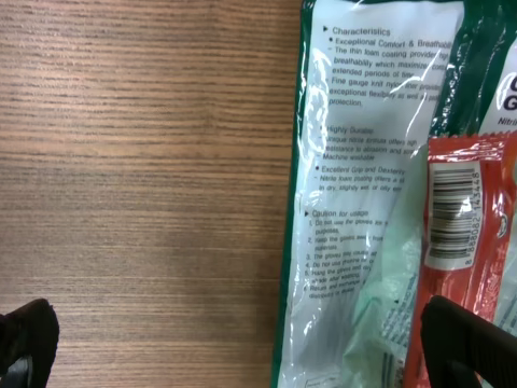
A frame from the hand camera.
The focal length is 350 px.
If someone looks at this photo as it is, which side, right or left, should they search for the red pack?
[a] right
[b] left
[a]
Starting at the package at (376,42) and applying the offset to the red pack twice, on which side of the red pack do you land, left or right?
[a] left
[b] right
[b]
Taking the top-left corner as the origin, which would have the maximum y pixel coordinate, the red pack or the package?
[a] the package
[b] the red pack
[b]
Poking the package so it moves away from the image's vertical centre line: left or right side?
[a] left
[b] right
[a]
